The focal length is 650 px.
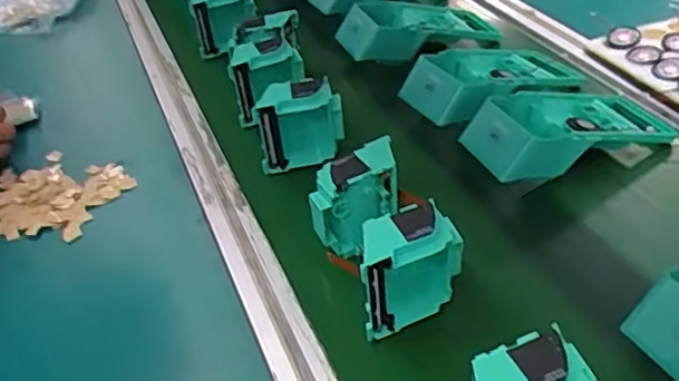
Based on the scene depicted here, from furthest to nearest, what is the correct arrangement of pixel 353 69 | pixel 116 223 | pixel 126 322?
1. pixel 353 69
2. pixel 116 223
3. pixel 126 322

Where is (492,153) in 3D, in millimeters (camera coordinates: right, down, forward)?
(129, -32, 547)

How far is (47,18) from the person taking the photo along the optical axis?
0.904 metres

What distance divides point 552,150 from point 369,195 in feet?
0.539

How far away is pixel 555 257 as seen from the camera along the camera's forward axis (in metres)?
0.497

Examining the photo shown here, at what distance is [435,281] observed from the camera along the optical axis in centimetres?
46.0

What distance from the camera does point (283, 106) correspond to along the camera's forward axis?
1.894 ft

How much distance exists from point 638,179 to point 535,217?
0.383ft

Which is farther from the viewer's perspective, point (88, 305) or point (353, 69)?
point (353, 69)

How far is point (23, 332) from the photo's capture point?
52.4 centimetres

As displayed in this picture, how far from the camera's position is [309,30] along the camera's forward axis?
2.612 feet

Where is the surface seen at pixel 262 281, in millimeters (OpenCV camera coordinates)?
(-59, 70, 502)

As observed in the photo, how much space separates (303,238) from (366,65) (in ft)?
0.723

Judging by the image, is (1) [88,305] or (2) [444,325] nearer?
(2) [444,325]

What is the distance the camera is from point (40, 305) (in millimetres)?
539

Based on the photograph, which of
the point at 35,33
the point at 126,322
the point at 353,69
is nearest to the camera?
the point at 126,322

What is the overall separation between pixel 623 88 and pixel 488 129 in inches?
7.20

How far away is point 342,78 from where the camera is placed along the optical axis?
0.767 meters

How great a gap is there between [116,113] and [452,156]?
0.490 m

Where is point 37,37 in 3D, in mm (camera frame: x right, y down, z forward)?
(-419, -213, 917)

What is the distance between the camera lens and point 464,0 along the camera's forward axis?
90.5 cm

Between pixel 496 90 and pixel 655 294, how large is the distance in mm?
250

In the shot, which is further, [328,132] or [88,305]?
[328,132]
